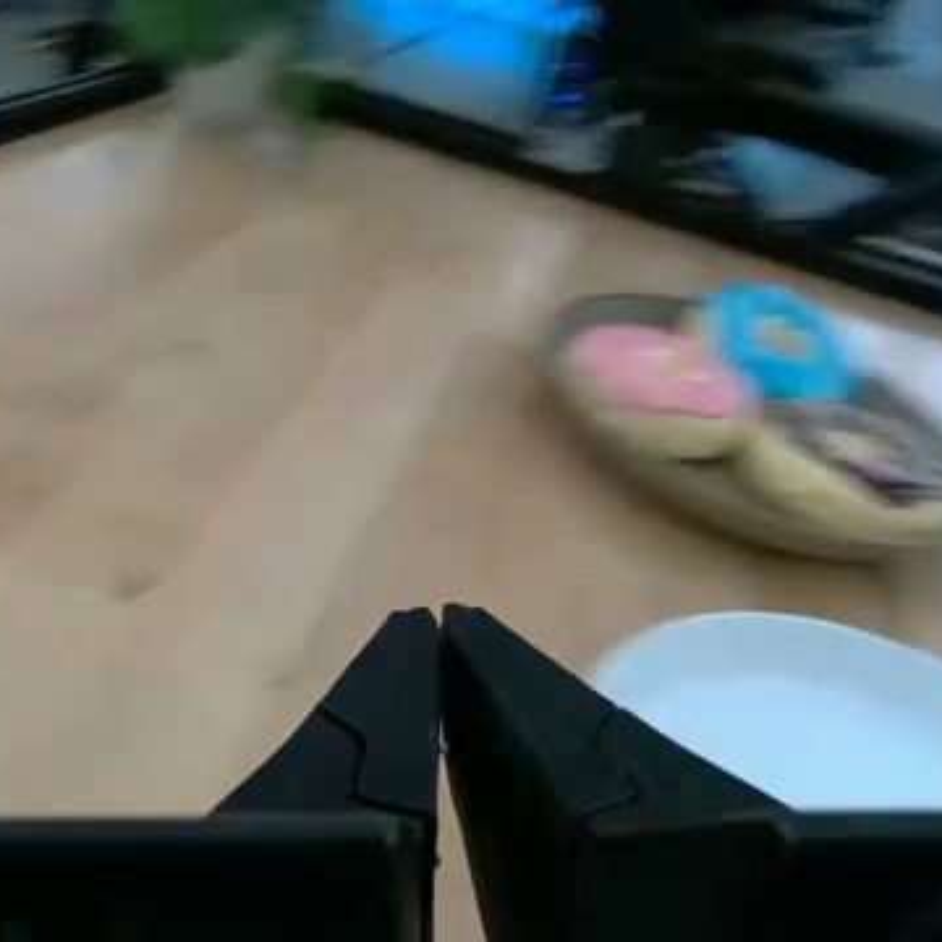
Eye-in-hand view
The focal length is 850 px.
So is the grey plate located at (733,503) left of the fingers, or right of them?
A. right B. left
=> A
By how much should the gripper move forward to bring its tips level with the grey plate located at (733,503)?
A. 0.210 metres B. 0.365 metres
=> A
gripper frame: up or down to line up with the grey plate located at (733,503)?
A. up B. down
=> B
